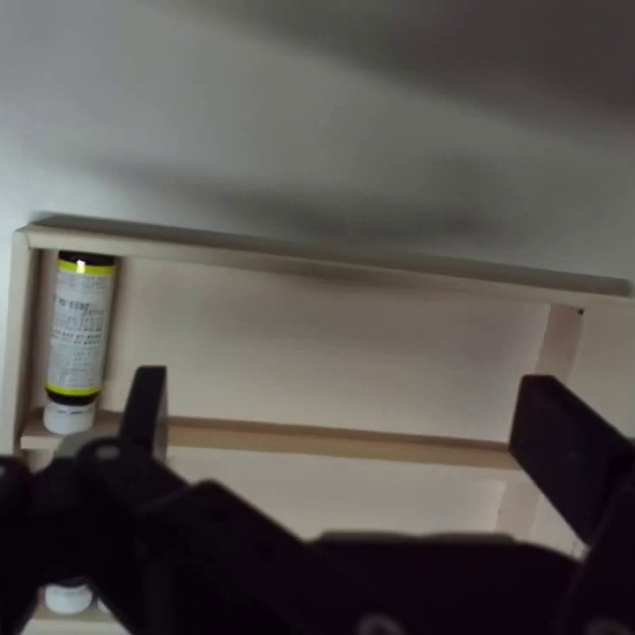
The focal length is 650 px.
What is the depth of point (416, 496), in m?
0.33
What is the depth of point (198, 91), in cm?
27.5
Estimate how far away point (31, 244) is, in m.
0.27
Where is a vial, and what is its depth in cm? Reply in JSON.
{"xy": [84, 272], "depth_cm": 26.6}
